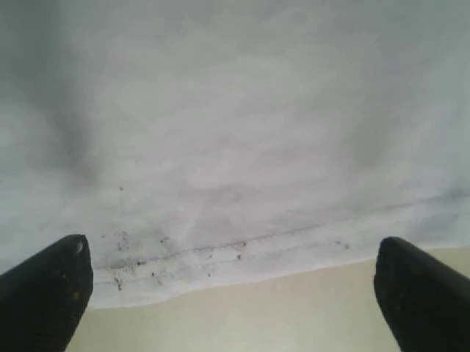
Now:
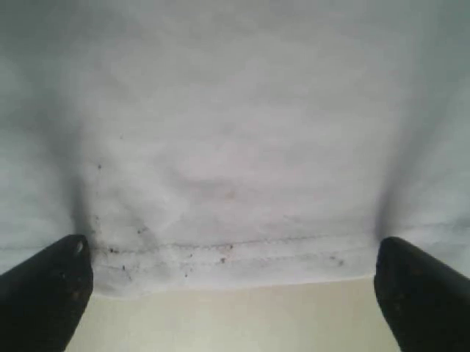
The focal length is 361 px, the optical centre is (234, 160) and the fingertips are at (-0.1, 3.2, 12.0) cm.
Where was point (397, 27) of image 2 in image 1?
[368, 27]
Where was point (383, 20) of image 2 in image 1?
[354, 23]
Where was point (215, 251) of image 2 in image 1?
[231, 249]
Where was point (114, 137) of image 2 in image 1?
[129, 161]
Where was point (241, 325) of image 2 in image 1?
[268, 314]
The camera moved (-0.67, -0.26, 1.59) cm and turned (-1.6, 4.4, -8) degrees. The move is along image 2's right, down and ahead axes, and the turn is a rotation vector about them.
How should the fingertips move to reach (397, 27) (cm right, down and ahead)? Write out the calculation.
Match in image 1: (368, 27)
Lens distortion: small
With the camera's turn undone = (368, 27) rotated by (1.6, -4.4, 8) degrees = (356, 37)
Parallax in x = 356 - 397 = -41 px
Pixels from centre = 356 - 234 = 122 px
Depth = (focal length * move right - pixels from centre * move ahead) / parallax = (361 * (-0.67) - 122 * 1.59) / (-41) = (-241.87 - 193.98) / (-41) = -435.85 / (-41) = 10.6 cm
Right of the camera = (x - centre x) * depth / focal length = (397 - 234) * 10.6 / 361 = 4.8 cm
Down from the camera = (y - centre y) * depth / focal length = (27 - 160) * 10.6 / 361 = -3.9 cm
Offset = (right, down, depth) - fingertips = (4.8, -3.9, 10.6) - (-0.1, 3.2, 12.0) = (4.9, -7.1, -1.4) cm
If I closed now, would that point be between the fingertips? no
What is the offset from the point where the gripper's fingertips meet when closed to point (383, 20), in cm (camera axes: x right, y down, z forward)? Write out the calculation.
Match in image 1: (354, 23)
Lens distortion: small
With the camera's turn undone = (354, 23) rotated by (1.6, -4.4, 8) degrees = (343, 31)
Parallax in x = 343 - 383 = -40 px
Pixels from centre = 343 - 234 = 109 px
Depth = (focal length * move right - pixels from centre * move ahead) / parallax = (361 * (-0.67) - 109 * 1.59) / (-40) = (-241.87 - 173.31) / (-40) = -415.18 / (-40) = 10.4 cm
Right of the camera = (x - centre x) * depth / focal length = (383 - 234) * 10.4 / 361 = 4.3 cm
Down from the camera = (y - centre y) * depth / focal length = (20 - 160) * 10.4 / 361 = -4.0 cm
Offset = (right, down, depth) - fingertips = (4.3, -4.0, 10.4) - (-0.1, 3.2, 12.0) = (4.4, -7.2, -1.6) cm
If I closed now, would that point be between the fingertips? no
